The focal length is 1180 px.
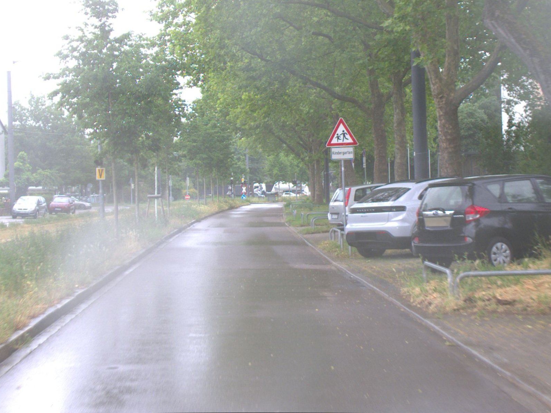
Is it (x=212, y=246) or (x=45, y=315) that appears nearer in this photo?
(x=45, y=315)

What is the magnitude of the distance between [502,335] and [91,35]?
71.8 ft

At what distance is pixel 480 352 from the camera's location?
10996 millimetres

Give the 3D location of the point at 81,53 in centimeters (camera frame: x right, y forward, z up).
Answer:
(-525, 3183, 412)

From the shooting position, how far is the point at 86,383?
959cm

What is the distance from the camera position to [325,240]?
1327 inches

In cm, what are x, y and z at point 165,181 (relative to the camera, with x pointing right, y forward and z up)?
(-435, 4651, 98)

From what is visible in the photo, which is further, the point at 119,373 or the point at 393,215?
the point at 393,215

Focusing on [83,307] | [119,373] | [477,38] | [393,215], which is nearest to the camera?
[119,373]

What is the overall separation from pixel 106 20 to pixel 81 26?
2.56ft

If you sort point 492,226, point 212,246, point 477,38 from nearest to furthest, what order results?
point 492,226 → point 212,246 → point 477,38

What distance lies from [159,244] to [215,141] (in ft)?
146

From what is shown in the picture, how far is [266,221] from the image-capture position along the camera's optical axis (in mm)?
30722

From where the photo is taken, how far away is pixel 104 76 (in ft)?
102

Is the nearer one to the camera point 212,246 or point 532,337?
point 532,337

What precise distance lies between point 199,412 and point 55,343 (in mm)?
4124

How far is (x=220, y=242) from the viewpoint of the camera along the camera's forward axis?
30.7m

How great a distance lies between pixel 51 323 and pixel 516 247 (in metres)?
8.69

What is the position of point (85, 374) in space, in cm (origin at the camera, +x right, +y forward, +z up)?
(-161, 1001, -142)

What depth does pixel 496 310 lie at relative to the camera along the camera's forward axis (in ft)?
45.1

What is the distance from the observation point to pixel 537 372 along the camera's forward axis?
9.56 metres

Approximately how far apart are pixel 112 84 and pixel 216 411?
78.1 ft

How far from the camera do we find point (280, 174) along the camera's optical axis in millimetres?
30740
